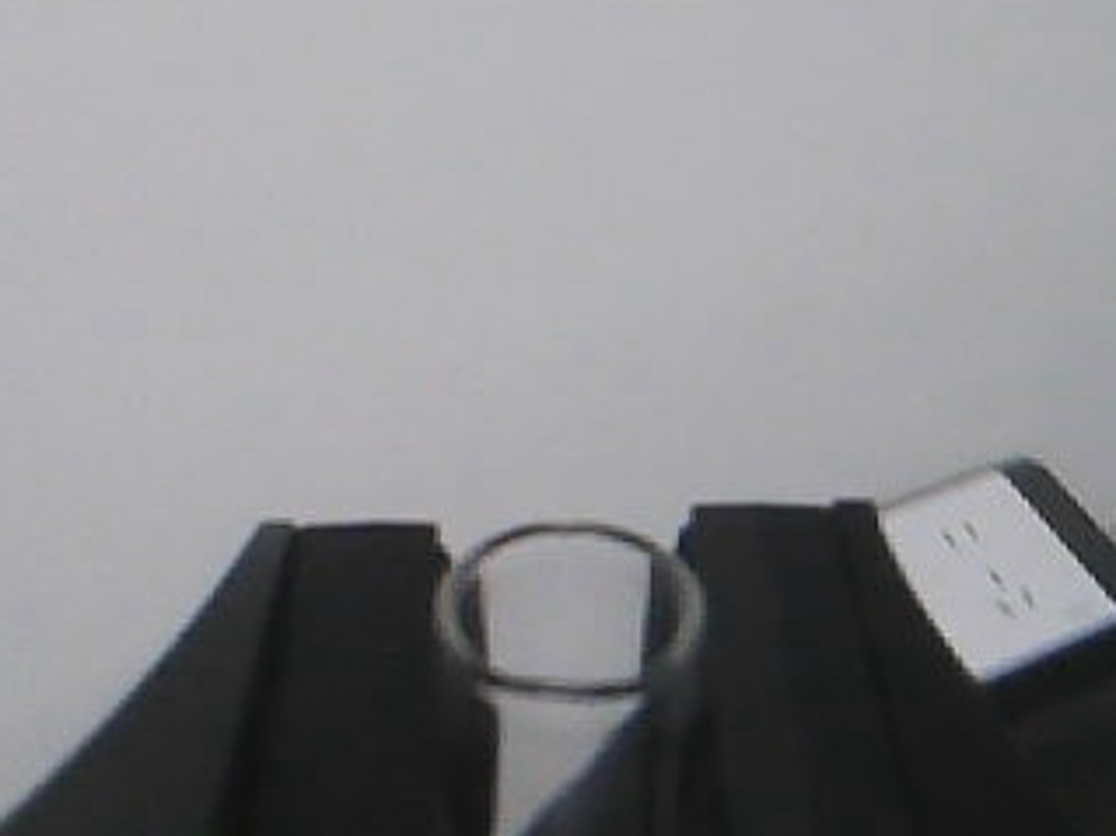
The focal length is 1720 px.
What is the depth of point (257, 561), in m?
0.113
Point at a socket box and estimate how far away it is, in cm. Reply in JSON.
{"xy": [998, 571], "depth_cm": 78.0}
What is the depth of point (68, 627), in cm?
64.5
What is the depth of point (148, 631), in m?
0.661
